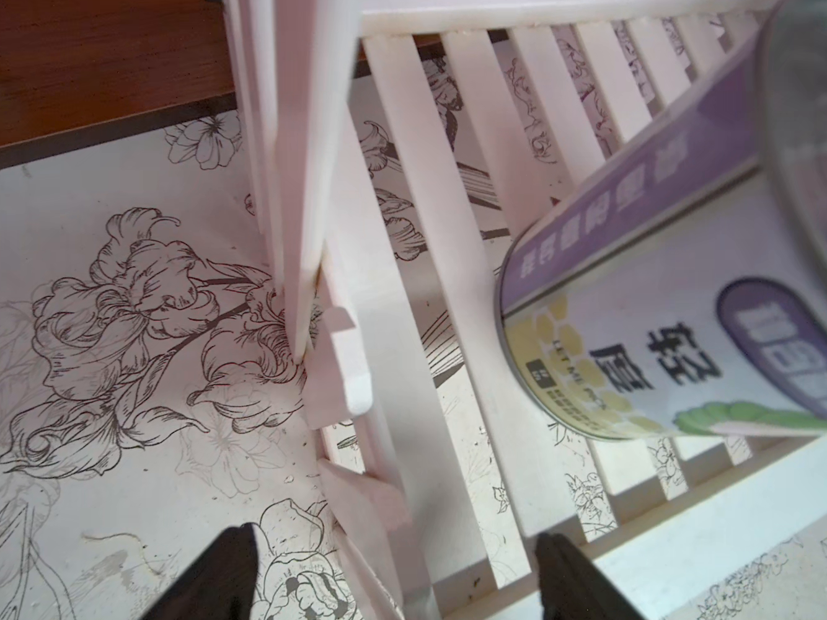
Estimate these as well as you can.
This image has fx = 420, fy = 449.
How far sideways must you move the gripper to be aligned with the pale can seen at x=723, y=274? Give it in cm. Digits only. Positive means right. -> +5.2
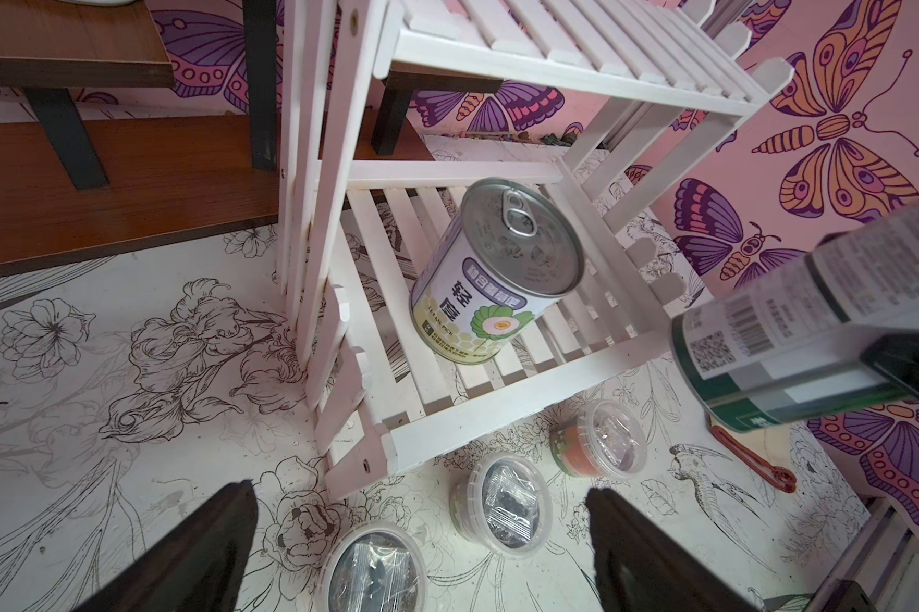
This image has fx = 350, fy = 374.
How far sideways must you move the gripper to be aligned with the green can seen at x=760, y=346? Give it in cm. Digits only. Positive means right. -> +17.1
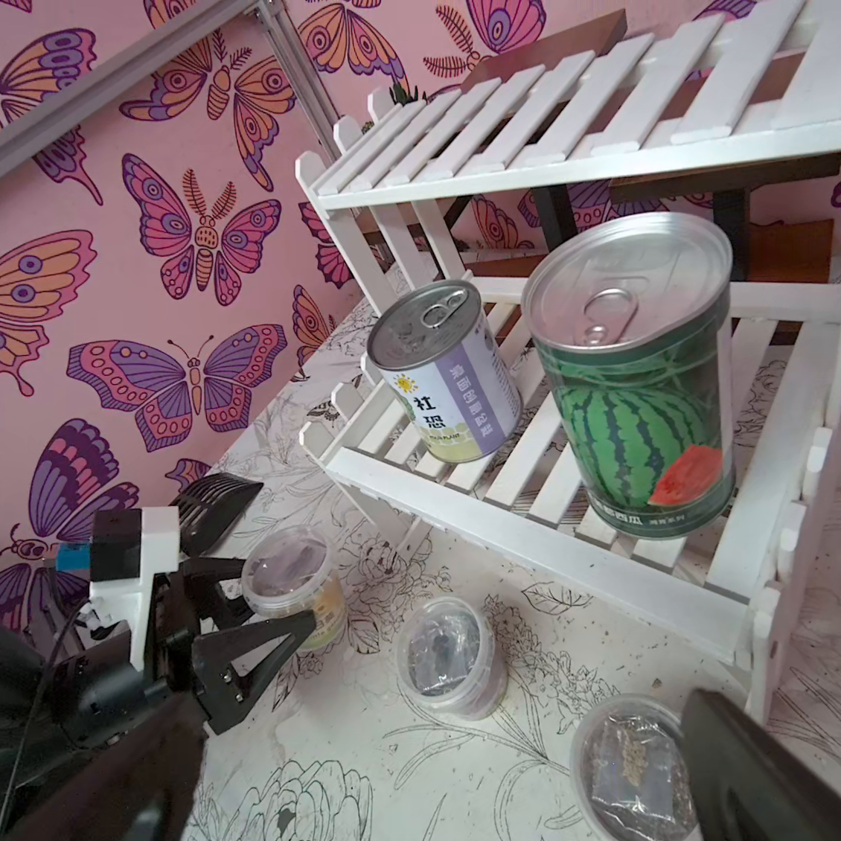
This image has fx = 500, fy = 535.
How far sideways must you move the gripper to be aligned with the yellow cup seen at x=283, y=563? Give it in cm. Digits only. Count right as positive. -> -12.2
